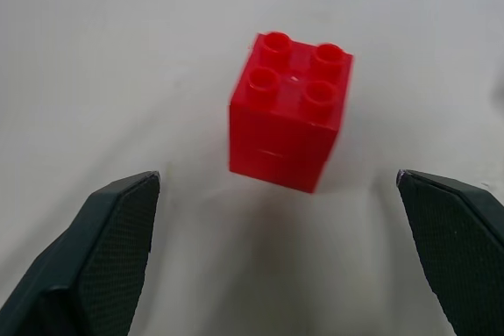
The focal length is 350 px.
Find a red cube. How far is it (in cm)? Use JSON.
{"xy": [287, 101], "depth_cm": 9.7}
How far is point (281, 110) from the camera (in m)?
0.095
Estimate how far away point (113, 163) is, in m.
0.124
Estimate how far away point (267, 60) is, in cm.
10.3
